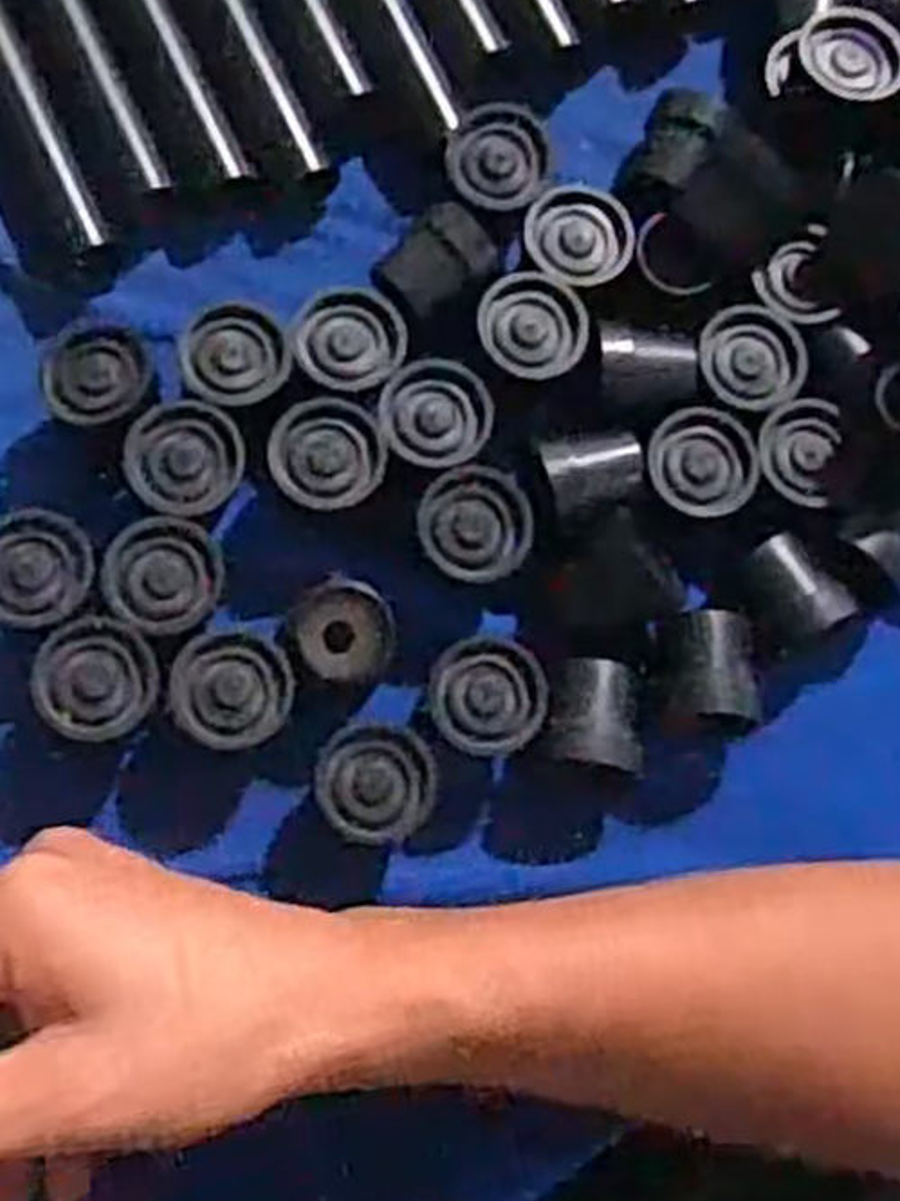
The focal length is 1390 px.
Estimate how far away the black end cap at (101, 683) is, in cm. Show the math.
Edges: (27, 681), (160, 681)
Physical span ≈ 4.0 cm
Span in pixels = 160 − 27 = 133 px
Distance from the camera = focal length × physical span ÷ span in pixels = 1390 × 4.0 ÷ 133 = 41.8 cm
